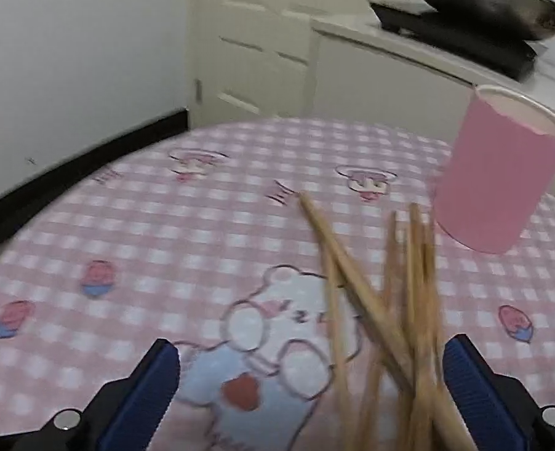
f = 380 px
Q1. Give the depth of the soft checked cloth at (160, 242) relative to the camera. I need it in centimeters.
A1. 25.1 cm

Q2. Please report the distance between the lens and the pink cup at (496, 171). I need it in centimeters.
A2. 22.3 cm

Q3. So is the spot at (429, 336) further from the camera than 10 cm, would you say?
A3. yes

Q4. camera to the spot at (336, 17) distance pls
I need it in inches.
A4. 23.2 in

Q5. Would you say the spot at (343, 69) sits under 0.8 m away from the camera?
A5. yes

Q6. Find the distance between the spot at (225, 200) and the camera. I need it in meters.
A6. 0.288 m

